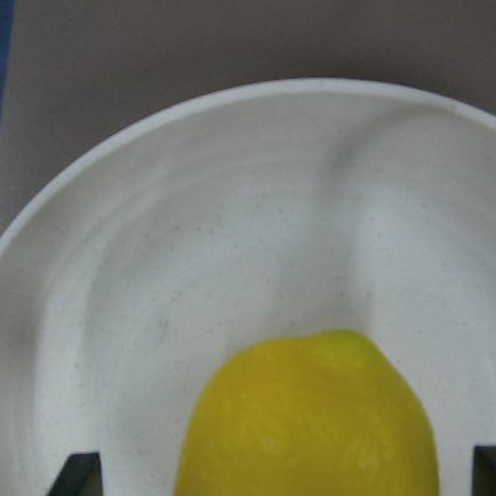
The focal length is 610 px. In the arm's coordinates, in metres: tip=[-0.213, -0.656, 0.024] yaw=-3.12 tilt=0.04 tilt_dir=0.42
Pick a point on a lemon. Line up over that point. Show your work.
Lemon: pixel (309, 453)
Going straight down, the gripper lands at: (283, 462)
Offset right in the image ≈ 0.005 m
Offset up in the image ≈ 0.017 m
Image right, in the arm's axes = (cos(yaw), sin(yaw)) = (cos(-3.12), sin(-3.12)) = (-1.000, -0.022)
Image up, in the arm's axes = (-sin(yaw), cos(yaw)) = (0.022, -1.000)
Move = offset right × image right + offset up × image up = 0.005 × (-1.000, -0.022) + 0.017 × (0.022, -1.000) = (-0.005, -0.017) m
Goal = tip + move = (-0.213, -0.656) + (-0.005, -0.017) = (-0.218, -0.673) m
Length of the move = √((-0.005)² + (-0.017)²) = 0.018 m
Lined up already (within 0.02 m)? 0.018 < 0.02, so yes
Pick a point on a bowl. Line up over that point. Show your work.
Bowl: pixel (289, 207)
Going straight down, the gripper lands at: (283, 462)
Offset right in the image ≈ 0.003 m
Offset up in the image ≈ 0.066 m
Image right, in the arm's axes = (cos(yaw), sin(yaw)) = (cos(-3.12), sin(-3.12)) = (-1.000, -0.022)
Image up, in the arm's axes = (-sin(yaw), cos(yaw)) = (0.022, -1.000)
Move = offset right × image right + offset up × image up = 0.003 × (-1.000, -0.022) + 0.066 × (0.022, -1.000) = (-0.002, -0.066) m
Goal = tip + move = (-0.213, -0.656) + (-0.002, -0.066) = (-0.215, -0.722) m
Length of the move = √((-0.002)² + (-0.066)²) = 0.066 m
Lined up already (within 0.02 m)? 0.066 ≥ 0.02, so no
